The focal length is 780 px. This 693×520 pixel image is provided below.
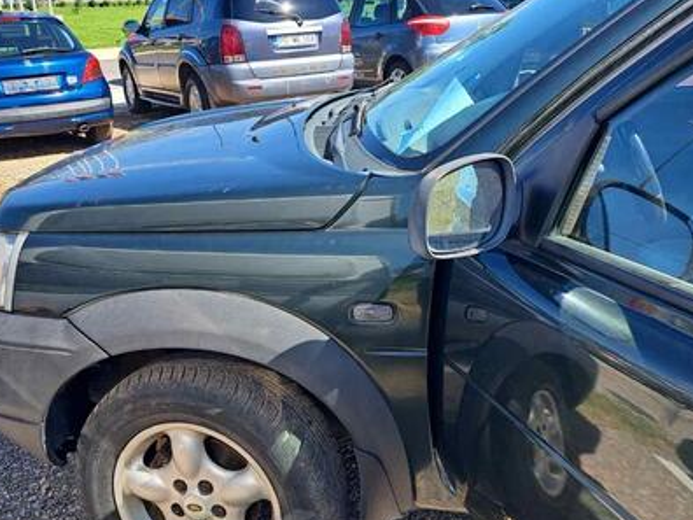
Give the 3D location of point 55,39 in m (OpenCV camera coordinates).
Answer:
(-3.37, -2.55, 9.02)

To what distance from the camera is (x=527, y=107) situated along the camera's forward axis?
5.78 ft

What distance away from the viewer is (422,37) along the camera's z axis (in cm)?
1059

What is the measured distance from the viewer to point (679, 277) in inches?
58.8

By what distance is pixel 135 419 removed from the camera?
6.69 ft

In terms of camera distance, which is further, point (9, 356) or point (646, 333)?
point (9, 356)

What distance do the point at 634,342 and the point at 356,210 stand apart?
0.69m

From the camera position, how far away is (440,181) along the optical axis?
158 centimetres

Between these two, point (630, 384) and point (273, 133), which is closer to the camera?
point (630, 384)

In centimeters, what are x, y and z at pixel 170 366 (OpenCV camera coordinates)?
(-46, 28, 204)

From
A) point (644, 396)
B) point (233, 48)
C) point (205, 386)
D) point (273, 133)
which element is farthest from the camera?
point (233, 48)

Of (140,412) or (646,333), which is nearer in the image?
(646,333)

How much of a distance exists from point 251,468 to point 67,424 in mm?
640

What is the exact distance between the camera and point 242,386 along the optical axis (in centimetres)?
197

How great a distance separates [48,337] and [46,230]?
0.97ft

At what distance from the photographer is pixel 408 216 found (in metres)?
1.70

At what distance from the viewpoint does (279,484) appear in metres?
1.99

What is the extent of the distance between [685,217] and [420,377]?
2.23 feet

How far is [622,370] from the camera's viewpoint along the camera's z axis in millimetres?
1445

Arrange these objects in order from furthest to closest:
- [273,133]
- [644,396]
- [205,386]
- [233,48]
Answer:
[233,48] > [273,133] > [205,386] > [644,396]

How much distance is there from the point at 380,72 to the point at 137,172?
9.46 meters

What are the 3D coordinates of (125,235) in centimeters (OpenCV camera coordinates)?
(-58, -6, 204)

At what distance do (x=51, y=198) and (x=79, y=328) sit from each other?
40 centimetres
